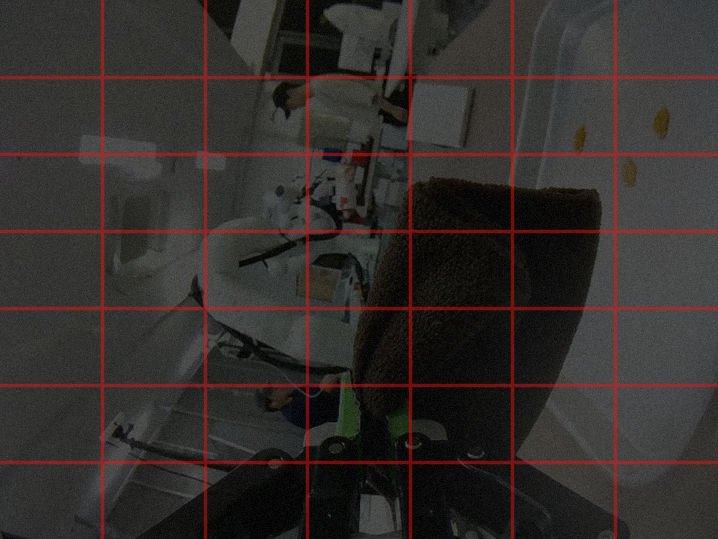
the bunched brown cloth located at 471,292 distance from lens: 10.7 cm
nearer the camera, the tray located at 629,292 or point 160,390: The tray located at 629,292
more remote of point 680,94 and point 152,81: Point 152,81
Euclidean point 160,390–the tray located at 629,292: 419.2 cm
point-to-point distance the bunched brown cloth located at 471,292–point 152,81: 334.9 cm
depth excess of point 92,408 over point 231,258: 128.1 cm
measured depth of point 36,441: 168.5 cm
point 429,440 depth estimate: 10.1 cm
